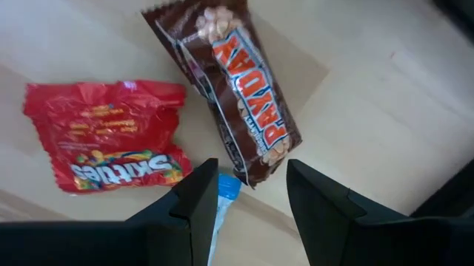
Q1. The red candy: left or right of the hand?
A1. Left

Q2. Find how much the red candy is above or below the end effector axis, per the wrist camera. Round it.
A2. Up: 2 cm

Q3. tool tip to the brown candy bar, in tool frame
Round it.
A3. Left: 2 cm, up: 6 cm and forward: 1 cm

